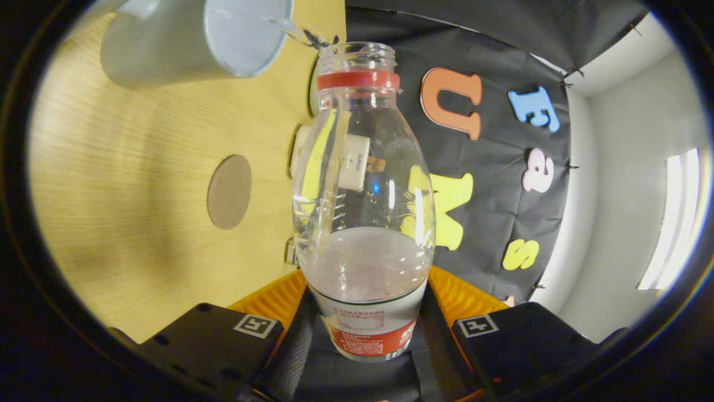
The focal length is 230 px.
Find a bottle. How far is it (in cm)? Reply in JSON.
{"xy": [363, 205], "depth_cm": 8.4}
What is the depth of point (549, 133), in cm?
101.4
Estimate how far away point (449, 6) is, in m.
0.74
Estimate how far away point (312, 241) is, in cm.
9.0
